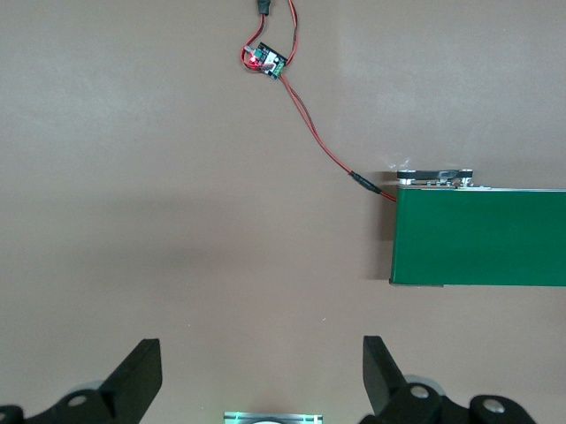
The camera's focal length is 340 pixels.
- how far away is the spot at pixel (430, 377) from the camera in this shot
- Approximately 25.4 inches
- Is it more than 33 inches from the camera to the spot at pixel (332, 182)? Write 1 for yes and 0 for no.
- 0
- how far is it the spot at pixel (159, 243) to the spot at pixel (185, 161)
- Approximately 6.0 inches
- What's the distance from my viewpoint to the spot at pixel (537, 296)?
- Approximately 23.8 inches
